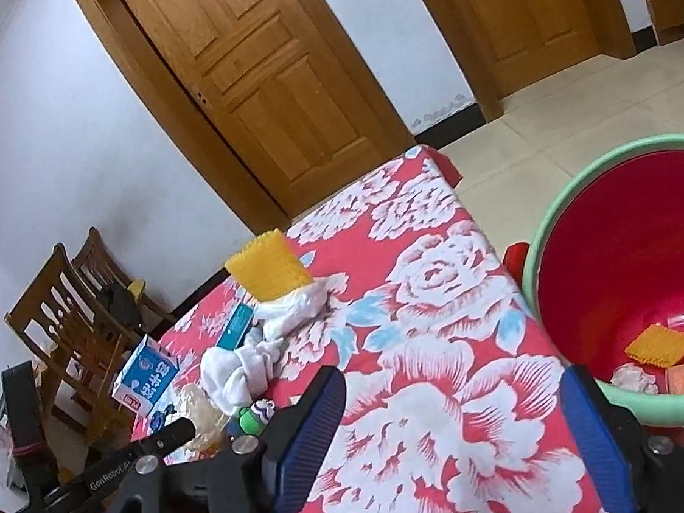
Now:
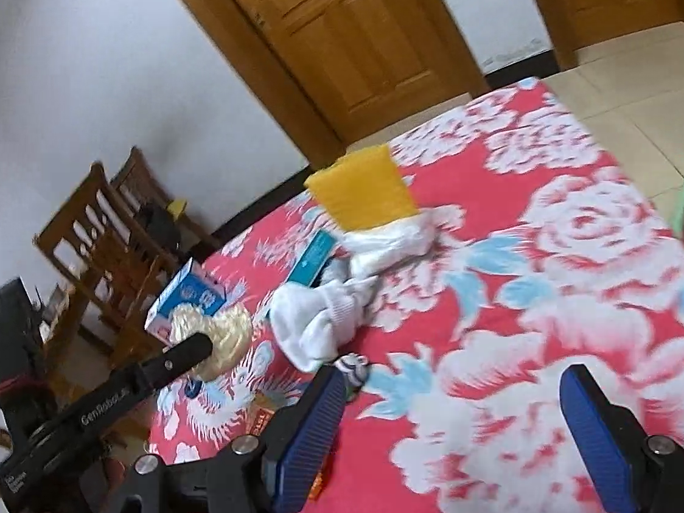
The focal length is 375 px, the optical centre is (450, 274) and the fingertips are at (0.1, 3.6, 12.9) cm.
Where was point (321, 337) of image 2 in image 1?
[238, 387]
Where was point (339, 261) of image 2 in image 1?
[257, 328]
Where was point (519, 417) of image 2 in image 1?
[375, 435]
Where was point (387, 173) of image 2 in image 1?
[282, 252]
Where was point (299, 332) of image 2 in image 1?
[222, 385]
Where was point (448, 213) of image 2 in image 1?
[337, 279]
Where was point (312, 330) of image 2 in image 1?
[231, 382]
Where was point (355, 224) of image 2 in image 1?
[265, 296]
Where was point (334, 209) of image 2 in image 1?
[248, 285]
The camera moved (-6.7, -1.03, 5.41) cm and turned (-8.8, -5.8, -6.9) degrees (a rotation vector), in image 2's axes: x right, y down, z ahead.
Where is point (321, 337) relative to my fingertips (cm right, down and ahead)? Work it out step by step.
Match in image 1: (238, 387)
Lens distortion: too large to triangulate
Depth by eye ≈ 22.3 cm
Right of the camera ≈ -8.1 cm
Down from the camera ≈ 4.0 cm
From the fingertips = (right, down, depth) − fingertips = (-8.1, 4.0, 22.3) − (0.1, 3.6, 12.9) = (-8.2, 0.4, 9.4) cm
Between the fingers? no
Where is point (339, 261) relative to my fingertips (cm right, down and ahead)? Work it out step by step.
Match in image 1: (257, 328)
Lens distortion: too large to triangulate
Depth by eye ≈ 29.9 cm
Right of the camera ≈ -9.1 cm
Down from the camera ≈ -1.0 cm
From the fingertips = (right, down, depth) − fingertips = (-9.1, -1.0, 29.9) − (0.1, 3.6, 12.9) = (-9.2, -4.6, 17.0) cm
Between the fingers? no
